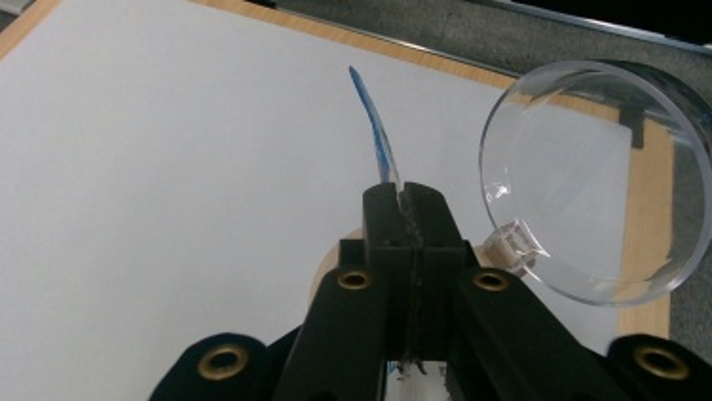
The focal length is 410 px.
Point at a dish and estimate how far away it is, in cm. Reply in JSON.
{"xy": [602, 181], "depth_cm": 31.3}
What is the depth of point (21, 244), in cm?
26.9
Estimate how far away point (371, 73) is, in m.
0.346
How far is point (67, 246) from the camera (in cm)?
27.0
